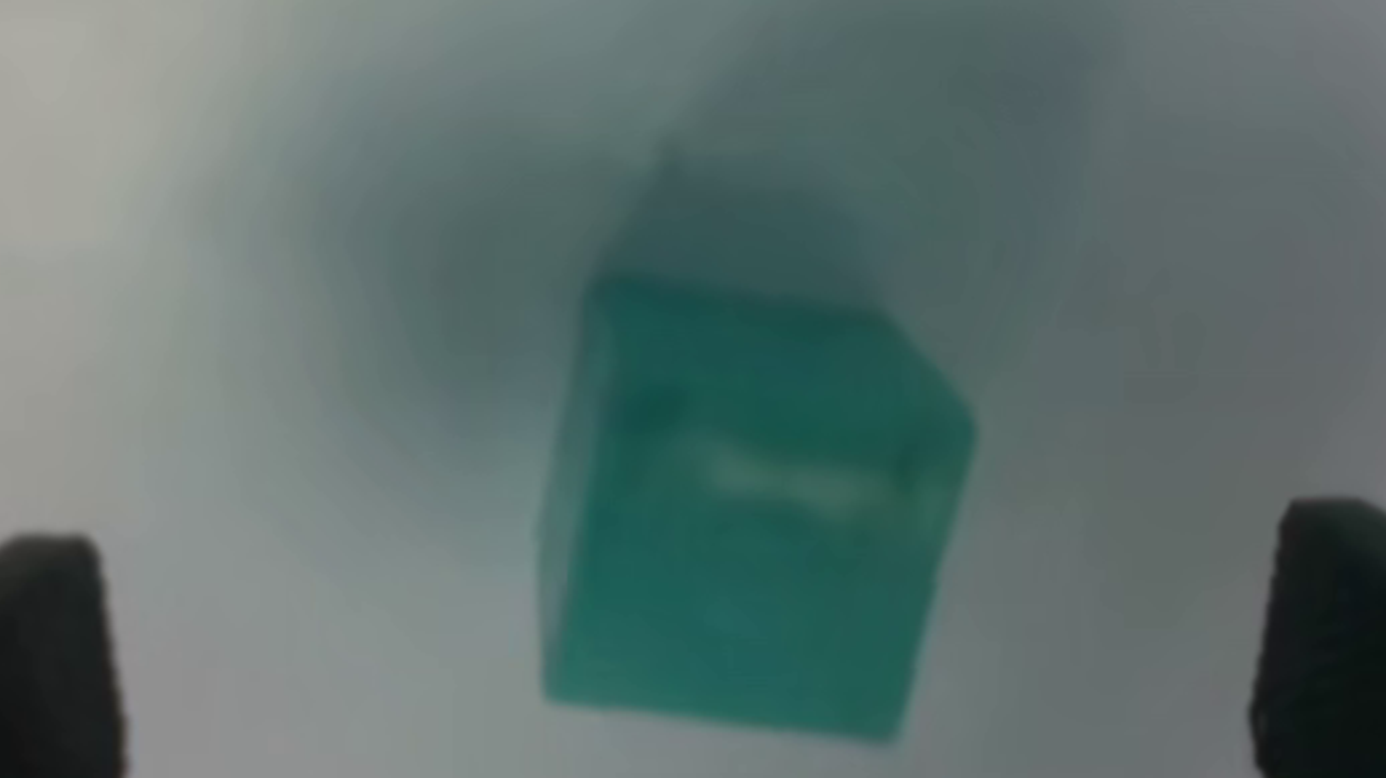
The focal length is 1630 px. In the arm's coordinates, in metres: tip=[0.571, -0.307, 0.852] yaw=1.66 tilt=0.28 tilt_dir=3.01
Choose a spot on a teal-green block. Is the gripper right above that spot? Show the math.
Teal-green block: pixel (750, 498)
Where the gripper would land: (578, 385)
Error right in the image ~ 0.015 m
Error up in the image ~ -0.007 m
Image right, in the arm's axes = (cos(yaw), sin(yaw)) = (cos(1.66), sin(1.66)) = (-0.089, 0.996)
Image up, in the arm's axes = (-sin(yaw), cos(yaw)) = (-0.996, -0.089)
Move = error right * image right + error up * image up = 0.015 * (-0.089, 0.996) + (-0.007) * (-0.996, -0.089) = (0.006, 0.016) m
Goal = tip + move = (0.571, -0.307) + (0.006, 0.016) = (0.577, -0.291) m
Length of the move = sqrt(0.006**2 + 0.016**2) = 0.017 m
Lined up (within 0.02 m)? 0.017 < 0.02, so yes
